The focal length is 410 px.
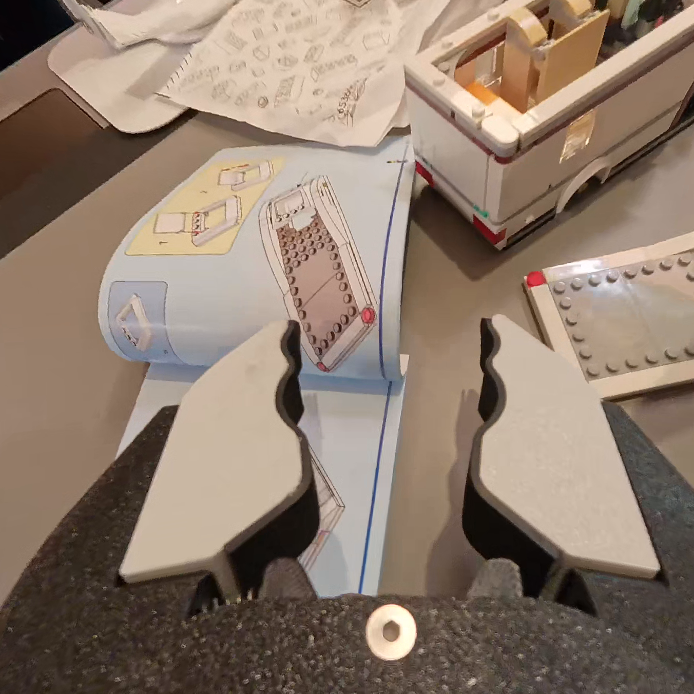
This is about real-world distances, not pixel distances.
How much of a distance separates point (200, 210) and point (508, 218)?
145mm

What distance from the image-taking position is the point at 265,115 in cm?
26.7

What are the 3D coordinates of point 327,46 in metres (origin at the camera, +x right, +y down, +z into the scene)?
(-0.009, -0.197, 0.277)

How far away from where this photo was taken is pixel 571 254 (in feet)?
0.622

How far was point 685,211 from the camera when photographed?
0.183 metres

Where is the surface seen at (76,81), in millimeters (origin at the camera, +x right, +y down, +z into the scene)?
(-197, -199, 342)

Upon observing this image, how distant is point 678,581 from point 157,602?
0.238 ft

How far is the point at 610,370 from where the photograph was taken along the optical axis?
157 millimetres

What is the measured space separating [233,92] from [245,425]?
0.890 ft

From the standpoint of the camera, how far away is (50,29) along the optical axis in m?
1.595

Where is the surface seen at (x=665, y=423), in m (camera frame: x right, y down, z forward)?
(0.129, 0.031, 0.150)

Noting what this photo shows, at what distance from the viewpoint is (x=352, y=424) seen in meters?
0.178

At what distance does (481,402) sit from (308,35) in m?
0.294

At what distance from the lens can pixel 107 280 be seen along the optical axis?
189mm

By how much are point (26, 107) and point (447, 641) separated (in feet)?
1.468

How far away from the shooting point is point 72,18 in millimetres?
1755

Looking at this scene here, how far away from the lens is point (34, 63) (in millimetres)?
374
